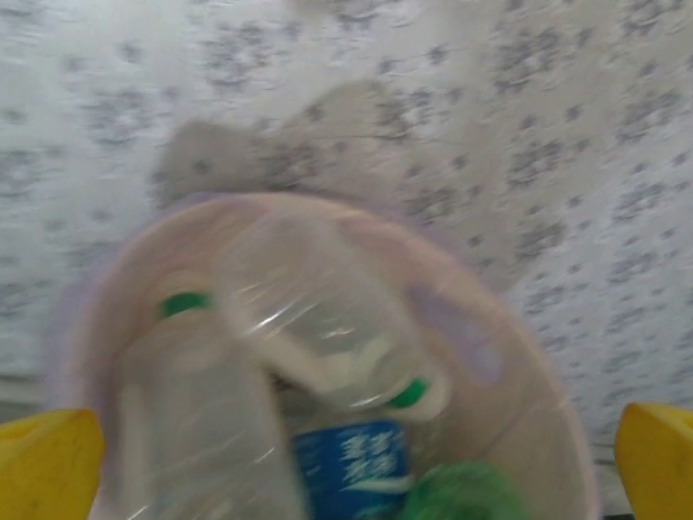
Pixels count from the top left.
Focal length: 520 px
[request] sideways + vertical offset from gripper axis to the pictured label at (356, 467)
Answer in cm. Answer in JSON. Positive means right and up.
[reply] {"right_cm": 0.1, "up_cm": -14.7}
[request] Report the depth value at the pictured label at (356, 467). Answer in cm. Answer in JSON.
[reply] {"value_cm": 26.5}
